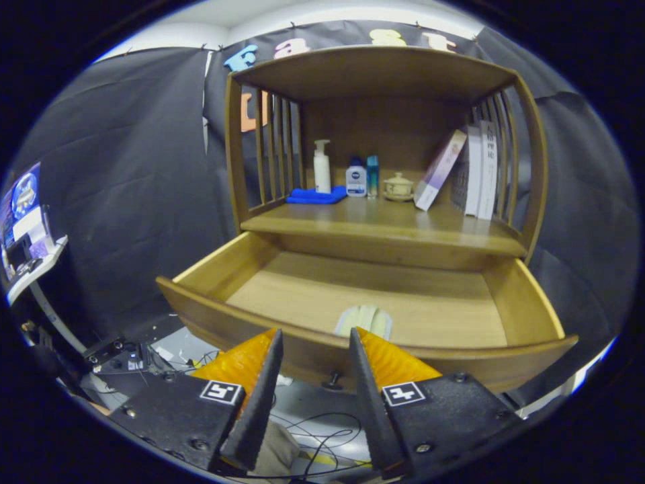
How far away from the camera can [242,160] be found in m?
0.381

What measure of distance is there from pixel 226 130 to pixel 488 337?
0.607m

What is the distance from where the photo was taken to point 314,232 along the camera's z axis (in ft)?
1.166

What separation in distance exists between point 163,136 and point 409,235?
1202 mm

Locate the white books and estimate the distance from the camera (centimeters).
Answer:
[487,171], 34.6 centimeters

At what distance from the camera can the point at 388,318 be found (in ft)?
0.935

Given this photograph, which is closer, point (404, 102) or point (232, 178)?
point (232, 178)

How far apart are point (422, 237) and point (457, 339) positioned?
7.37 inches

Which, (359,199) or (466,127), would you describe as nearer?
(466,127)

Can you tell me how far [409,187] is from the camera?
0.529m

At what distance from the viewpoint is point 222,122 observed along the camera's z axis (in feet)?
2.992

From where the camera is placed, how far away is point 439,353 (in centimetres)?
12.1

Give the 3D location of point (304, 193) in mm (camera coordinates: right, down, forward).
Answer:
(-49, -149, 563)

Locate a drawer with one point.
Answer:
(367,306)

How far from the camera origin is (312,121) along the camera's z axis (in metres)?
0.582

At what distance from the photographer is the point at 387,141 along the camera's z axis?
544 millimetres

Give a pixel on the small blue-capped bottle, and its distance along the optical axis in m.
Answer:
(356, 180), 0.595 m

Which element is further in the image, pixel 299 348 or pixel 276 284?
pixel 276 284

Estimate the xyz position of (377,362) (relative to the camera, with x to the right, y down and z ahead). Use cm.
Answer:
(2.9, 7.3, 9.4)

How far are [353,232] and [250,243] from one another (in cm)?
21.0
